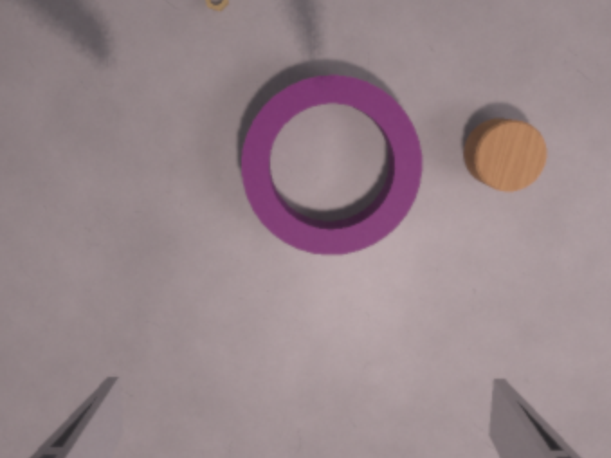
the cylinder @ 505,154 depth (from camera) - 33.8 centimetres
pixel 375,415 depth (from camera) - 40.6 centimetres
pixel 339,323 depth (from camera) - 38.9 centimetres
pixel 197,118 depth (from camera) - 35.5 centimetres
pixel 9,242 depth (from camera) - 37.1 centimetres
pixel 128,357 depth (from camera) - 39.2 centimetres
